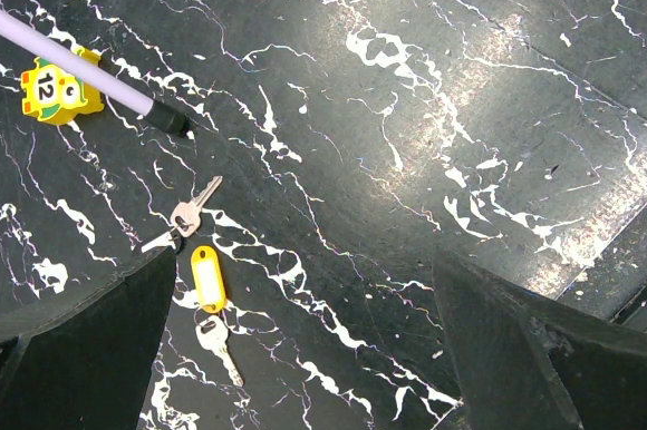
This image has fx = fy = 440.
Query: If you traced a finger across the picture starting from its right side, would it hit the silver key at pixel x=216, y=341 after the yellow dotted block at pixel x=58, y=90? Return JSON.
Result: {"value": "no"}
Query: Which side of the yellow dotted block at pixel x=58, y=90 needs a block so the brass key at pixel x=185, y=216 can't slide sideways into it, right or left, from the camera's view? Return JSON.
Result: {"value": "right"}
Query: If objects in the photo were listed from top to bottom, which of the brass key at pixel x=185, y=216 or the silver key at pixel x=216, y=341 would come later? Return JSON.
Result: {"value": "the silver key"}
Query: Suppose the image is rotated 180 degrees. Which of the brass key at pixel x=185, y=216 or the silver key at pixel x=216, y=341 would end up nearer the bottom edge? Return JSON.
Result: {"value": "the brass key"}
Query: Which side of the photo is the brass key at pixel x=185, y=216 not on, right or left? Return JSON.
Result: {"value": "right"}
